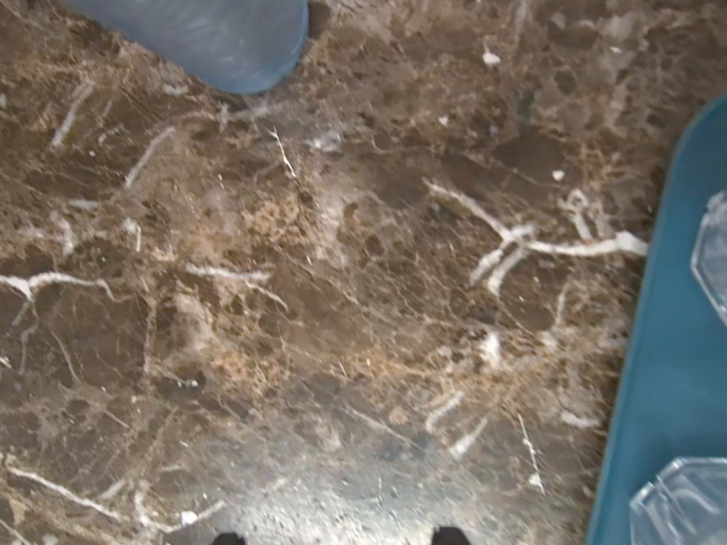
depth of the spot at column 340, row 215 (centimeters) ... 23.1
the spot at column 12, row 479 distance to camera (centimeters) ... 27.3
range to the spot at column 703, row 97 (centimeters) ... 20.1
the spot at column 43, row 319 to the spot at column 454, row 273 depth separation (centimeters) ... 4.6
